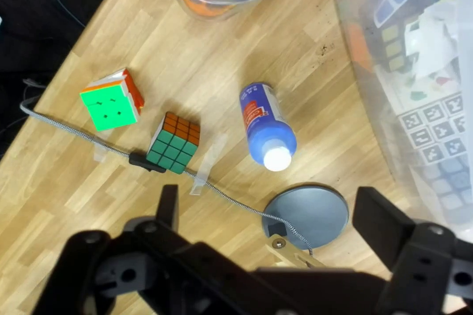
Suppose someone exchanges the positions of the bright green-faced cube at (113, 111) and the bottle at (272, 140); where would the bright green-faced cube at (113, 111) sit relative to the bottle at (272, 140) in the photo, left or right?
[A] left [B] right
[B]
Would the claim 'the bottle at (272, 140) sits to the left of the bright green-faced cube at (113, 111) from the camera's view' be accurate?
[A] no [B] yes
[A]
